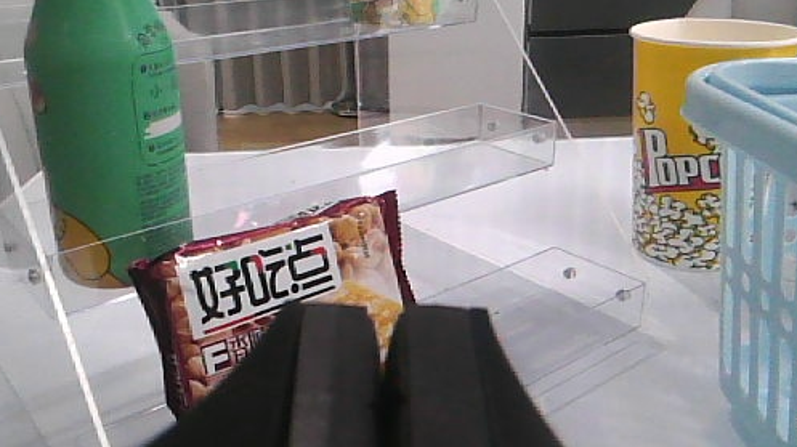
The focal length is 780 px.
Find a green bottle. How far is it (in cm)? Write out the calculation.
Pixel: (101, 69)
Opposite edges: (26, 67), (172, 46)
Size in pixels = √((172 - 26)² + (67 - 46)²) = 148 px
Physical size ≈ 6.4 cm
Distance from the camera = focal length · physical size / size in pixels = 780 · 6.4 / 148 = 33.7 cm
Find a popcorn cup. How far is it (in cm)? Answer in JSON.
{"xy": [675, 225], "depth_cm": 60.0}
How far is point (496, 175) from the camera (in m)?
0.521
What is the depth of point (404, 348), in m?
0.099
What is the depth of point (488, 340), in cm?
10.4
